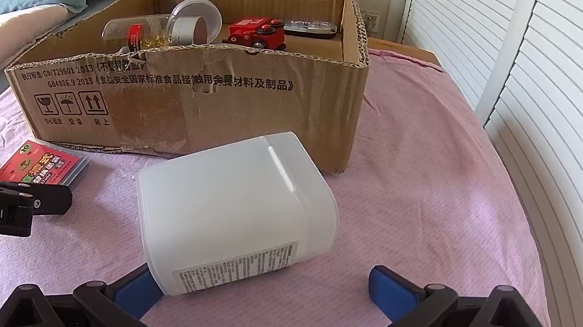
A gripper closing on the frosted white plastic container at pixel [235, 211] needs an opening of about 0.081 m.
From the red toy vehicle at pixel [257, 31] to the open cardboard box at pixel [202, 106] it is 0.133 m.
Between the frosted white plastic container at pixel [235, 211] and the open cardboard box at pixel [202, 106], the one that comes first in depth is the frosted white plastic container.
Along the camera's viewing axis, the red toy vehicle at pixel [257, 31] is 0.255 m out.
